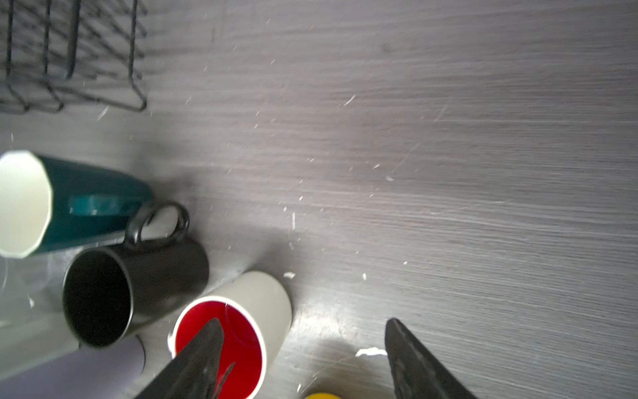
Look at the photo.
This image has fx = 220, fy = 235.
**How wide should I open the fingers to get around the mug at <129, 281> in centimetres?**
7.7 cm

